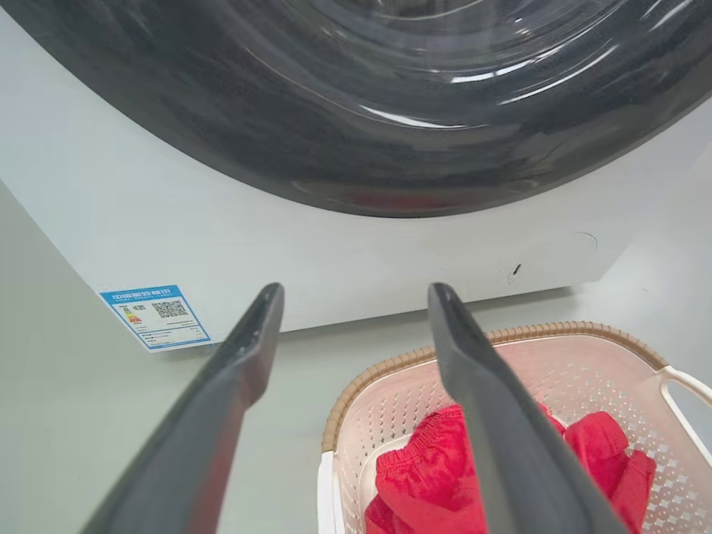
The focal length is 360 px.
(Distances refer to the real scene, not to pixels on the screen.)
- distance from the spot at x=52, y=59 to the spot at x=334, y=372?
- 0.364 metres.
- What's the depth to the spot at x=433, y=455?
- 0.317 metres.
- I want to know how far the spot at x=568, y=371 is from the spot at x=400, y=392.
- 0.155 metres.
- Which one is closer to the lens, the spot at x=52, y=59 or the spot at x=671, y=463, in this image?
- The spot at x=52, y=59.
